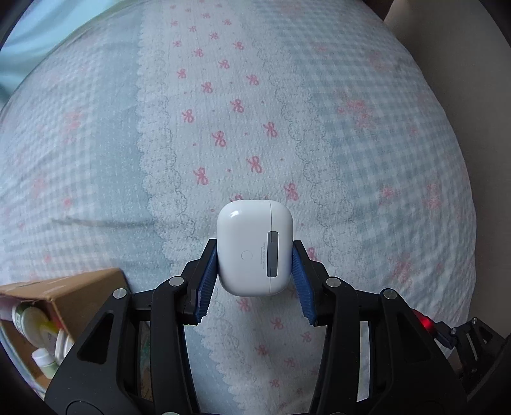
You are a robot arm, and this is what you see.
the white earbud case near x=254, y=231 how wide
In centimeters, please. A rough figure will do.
4
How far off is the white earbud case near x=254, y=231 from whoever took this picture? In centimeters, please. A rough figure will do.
10
